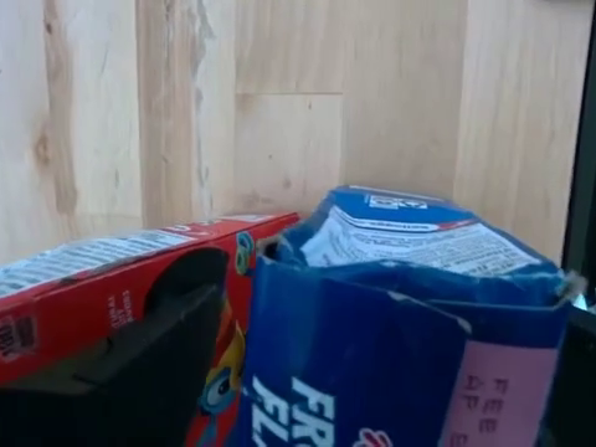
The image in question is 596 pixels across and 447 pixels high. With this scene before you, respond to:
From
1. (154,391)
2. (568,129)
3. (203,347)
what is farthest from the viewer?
(568,129)

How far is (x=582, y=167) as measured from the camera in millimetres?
146

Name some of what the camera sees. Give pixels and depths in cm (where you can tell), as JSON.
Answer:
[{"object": "blue box", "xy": [292, 374]}, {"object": "red box", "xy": [56, 292], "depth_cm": 8.4}]

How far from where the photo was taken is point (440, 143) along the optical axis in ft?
0.52

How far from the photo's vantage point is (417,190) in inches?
6.39

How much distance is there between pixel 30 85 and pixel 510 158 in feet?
0.72

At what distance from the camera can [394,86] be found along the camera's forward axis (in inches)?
6.24

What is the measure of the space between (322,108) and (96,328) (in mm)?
117

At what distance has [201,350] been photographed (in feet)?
0.31

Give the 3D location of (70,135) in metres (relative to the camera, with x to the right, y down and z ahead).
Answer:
(-0.109, -0.042, 0.197)

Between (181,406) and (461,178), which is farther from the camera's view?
(461,178)

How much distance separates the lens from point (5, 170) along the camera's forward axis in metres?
0.21

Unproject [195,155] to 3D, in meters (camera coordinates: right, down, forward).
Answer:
(-0.046, -0.030, 0.183)

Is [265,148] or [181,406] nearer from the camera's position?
[181,406]

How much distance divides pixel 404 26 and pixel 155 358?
145 mm

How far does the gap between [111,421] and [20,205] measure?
0.19 meters

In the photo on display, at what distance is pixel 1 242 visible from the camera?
21.8 cm

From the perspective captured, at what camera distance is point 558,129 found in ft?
0.48
